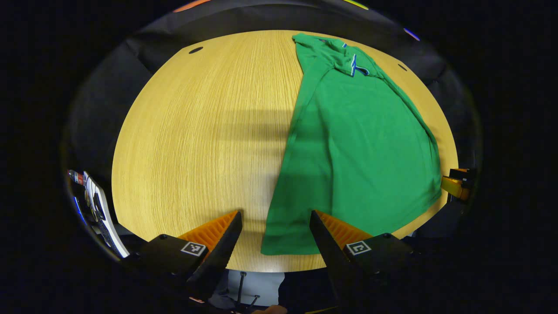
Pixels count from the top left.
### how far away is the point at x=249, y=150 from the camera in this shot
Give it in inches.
7.2 in

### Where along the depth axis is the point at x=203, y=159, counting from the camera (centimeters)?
18.1 cm

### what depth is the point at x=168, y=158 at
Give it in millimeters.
183 mm

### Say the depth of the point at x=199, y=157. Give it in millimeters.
181 mm

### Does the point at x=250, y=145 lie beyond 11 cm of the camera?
yes

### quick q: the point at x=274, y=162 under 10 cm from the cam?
no

